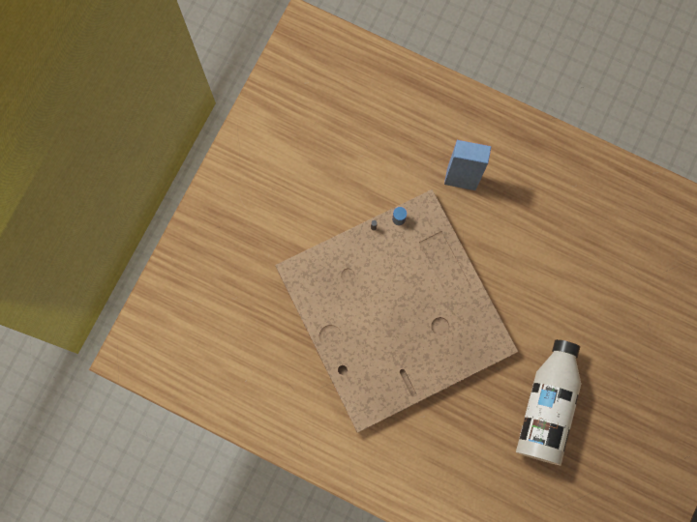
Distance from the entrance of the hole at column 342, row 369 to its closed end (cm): 1.4
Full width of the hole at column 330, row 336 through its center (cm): 2.7
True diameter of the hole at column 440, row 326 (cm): 2.2
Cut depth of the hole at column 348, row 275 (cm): 0.4
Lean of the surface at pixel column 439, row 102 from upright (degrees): 90
